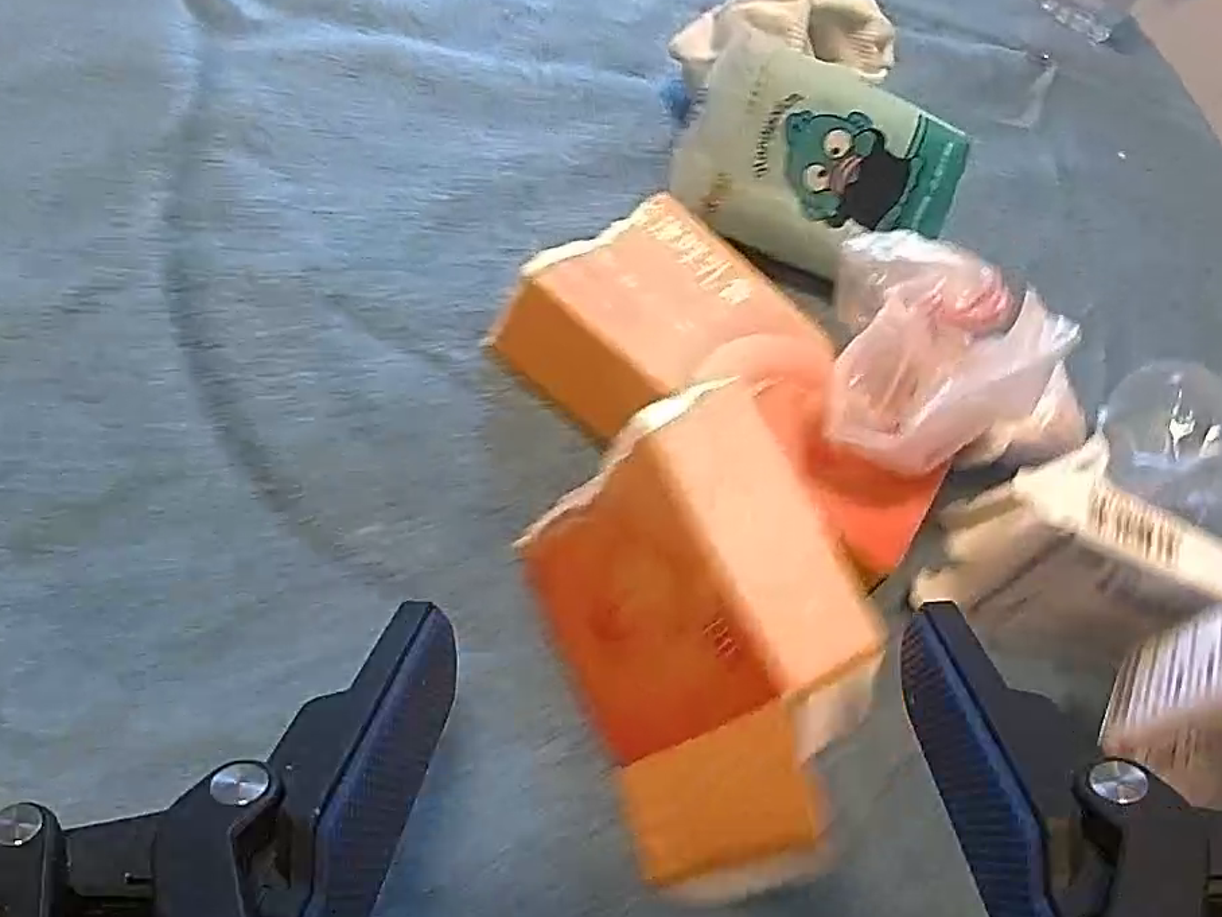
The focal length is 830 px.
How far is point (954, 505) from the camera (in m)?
0.213
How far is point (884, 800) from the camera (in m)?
0.168
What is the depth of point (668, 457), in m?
0.145
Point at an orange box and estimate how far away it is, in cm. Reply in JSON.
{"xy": [607, 326], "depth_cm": 17.8}
